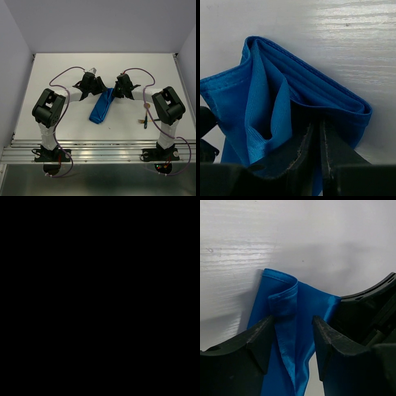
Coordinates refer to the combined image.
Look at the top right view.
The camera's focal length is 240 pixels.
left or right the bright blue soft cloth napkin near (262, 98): Left.
